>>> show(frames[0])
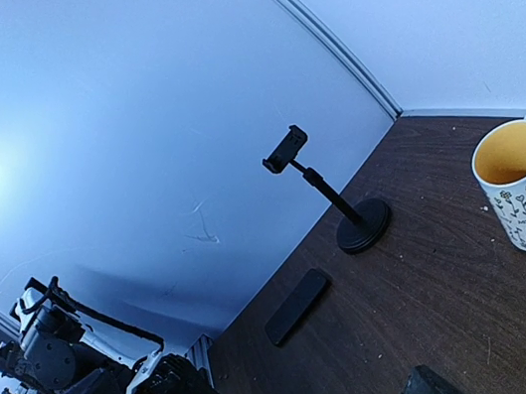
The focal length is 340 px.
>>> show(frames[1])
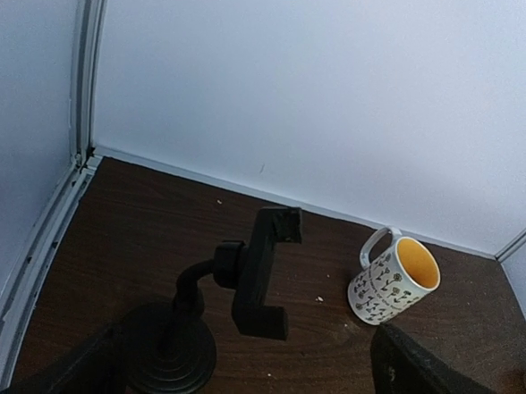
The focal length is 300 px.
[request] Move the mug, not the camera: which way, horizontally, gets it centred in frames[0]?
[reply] left
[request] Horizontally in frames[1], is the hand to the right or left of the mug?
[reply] left
